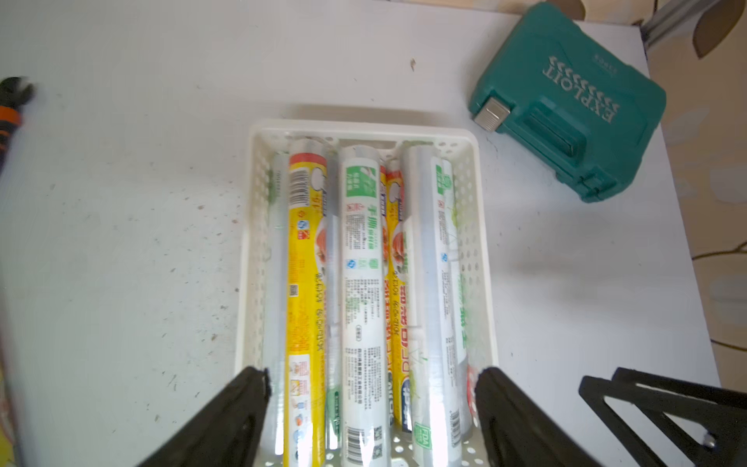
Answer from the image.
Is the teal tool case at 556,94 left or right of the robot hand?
right
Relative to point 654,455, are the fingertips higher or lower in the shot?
higher
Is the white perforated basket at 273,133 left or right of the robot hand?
left
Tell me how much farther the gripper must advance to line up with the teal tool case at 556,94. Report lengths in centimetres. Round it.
~34 centimetres
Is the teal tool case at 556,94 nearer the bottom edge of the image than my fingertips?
no
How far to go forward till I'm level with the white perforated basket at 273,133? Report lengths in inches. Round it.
~9 inches
